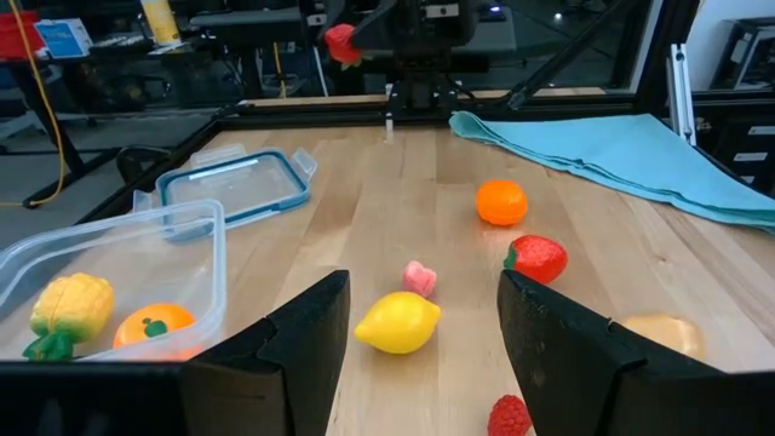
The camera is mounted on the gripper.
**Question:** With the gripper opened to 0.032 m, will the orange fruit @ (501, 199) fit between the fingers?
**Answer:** no

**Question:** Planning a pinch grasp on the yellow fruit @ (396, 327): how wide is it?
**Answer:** 0.045 m

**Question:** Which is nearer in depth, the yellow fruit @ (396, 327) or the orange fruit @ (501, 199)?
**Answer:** the yellow fruit

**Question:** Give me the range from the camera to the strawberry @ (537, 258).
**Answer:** 0.314 m

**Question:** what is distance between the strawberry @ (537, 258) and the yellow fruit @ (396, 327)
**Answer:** 0.129 m

